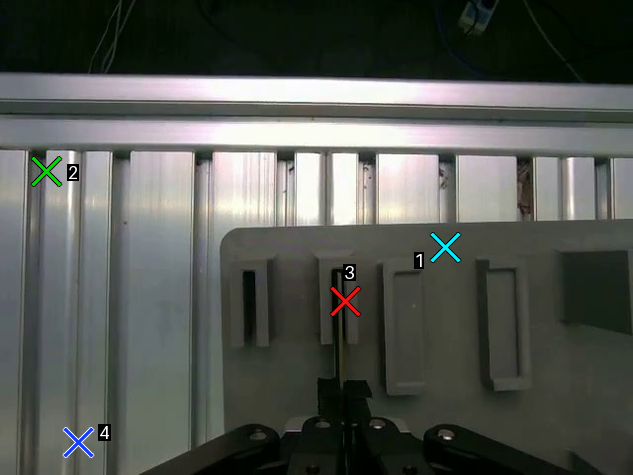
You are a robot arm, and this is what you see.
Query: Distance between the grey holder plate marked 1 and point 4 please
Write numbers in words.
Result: Twenty centimetres.
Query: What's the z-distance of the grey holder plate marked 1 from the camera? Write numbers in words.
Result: Eighteen centimetres.
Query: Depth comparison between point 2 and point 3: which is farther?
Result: Point 2.
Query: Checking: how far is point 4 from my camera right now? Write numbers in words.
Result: Eighteen centimetres.
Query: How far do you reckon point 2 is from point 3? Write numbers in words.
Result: Sixteen centimetres.
